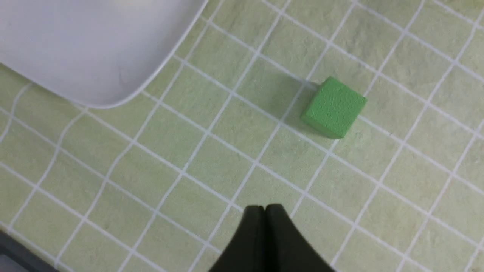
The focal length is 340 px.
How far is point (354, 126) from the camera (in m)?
0.29
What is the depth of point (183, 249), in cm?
28.9
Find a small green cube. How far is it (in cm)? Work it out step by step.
Location: (330, 114)
Edges: (314, 97), (353, 122)
Apparent size = √((353 − 314)² + (122 − 97)²) = 46 px
Real size ≈ 3.5 cm
Distance from the camera = focal length × real size ÷ apparent size = 340 × 3.5 ÷ 46 = 25.9 cm
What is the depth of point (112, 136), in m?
0.30
